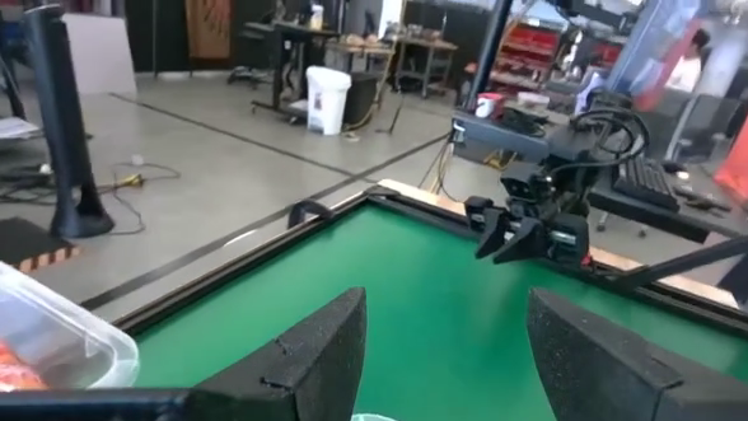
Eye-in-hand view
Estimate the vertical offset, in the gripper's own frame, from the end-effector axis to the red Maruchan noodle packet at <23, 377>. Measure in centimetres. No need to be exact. Go 9 centimetres down.
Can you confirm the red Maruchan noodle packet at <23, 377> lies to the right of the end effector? No.
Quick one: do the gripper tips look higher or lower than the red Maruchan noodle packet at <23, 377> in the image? In the image, the gripper tips appear higher than the red Maruchan noodle packet at <23, 377>.
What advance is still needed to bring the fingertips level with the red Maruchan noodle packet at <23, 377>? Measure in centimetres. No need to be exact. Estimated 7 centimetres.
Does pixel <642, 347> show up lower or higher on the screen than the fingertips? In the photo, pixel <642, 347> appears lower than the fingertips.
